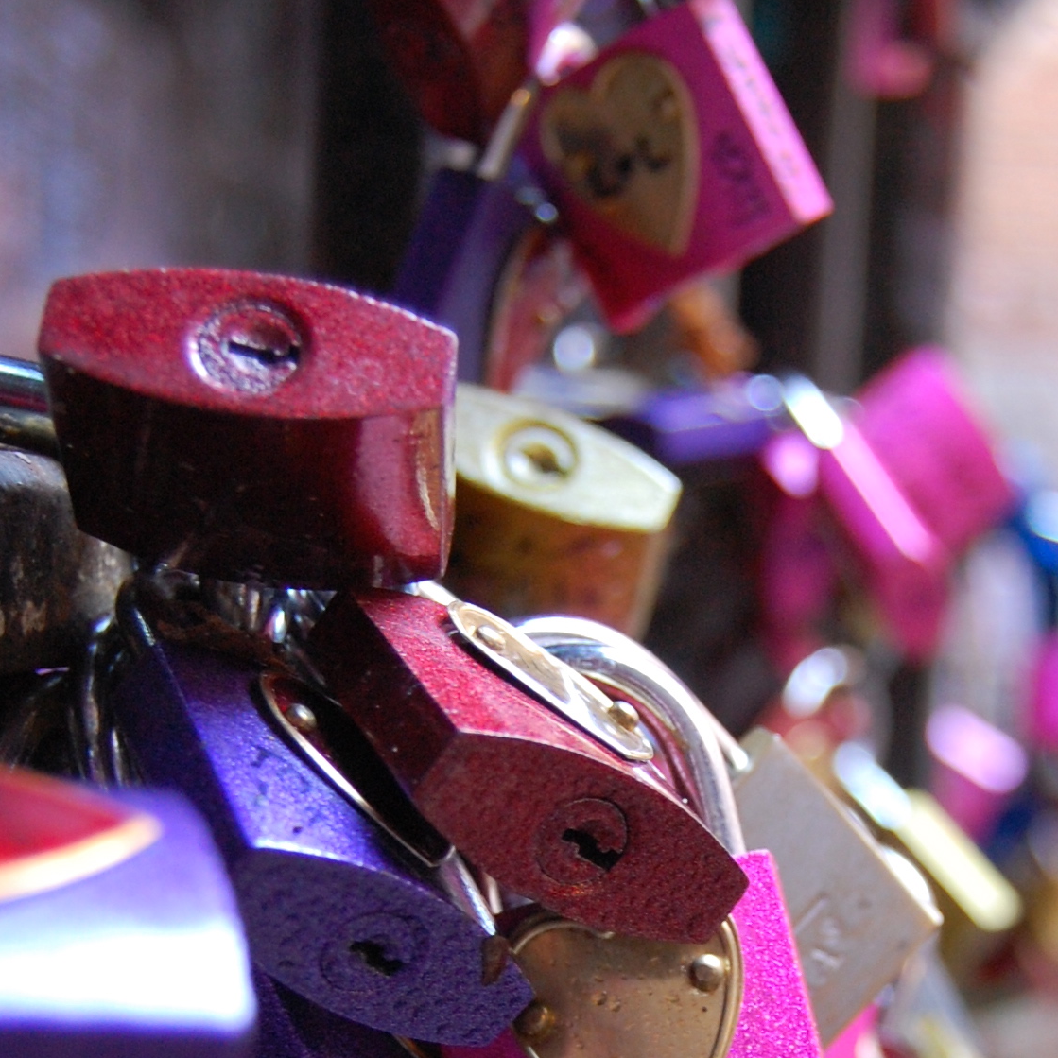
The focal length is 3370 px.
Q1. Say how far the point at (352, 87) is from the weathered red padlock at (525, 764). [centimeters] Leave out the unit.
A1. 17.4

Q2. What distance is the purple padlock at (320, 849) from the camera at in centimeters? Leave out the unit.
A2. 27.5

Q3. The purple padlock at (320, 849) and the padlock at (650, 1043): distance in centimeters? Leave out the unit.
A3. 4.1

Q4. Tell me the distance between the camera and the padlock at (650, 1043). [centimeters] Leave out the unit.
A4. 30.1

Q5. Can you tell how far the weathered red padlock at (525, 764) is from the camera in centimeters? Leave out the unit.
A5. 27.9

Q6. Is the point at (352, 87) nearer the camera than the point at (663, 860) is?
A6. no

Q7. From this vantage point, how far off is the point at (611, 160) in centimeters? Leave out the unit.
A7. 38.0

